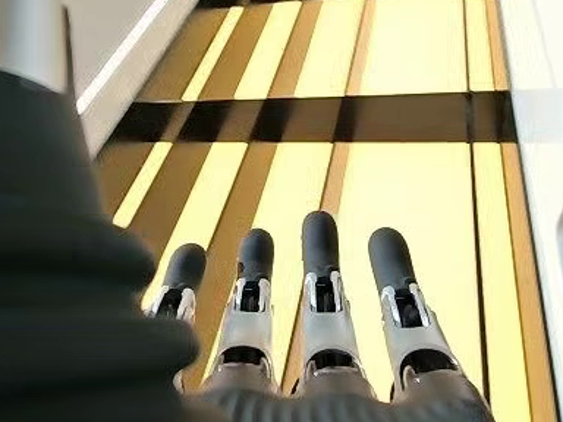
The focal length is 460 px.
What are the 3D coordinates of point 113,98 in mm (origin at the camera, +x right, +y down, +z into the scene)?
(-357, -239, 953)

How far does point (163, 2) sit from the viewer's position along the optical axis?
1.094 m

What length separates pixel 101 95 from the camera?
925mm

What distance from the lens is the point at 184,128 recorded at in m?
0.998

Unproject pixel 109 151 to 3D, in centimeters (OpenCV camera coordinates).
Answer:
(-36.8, -12.9, 97.0)

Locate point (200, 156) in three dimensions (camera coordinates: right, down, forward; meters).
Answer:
(-0.176, -0.119, 0.969)

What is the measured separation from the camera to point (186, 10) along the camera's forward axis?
1192 millimetres

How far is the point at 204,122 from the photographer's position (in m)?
0.977

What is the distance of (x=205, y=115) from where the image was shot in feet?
3.175

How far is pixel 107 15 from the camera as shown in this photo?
92.0cm

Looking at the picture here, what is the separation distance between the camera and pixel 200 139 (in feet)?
3.286

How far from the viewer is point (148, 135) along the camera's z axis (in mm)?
1032
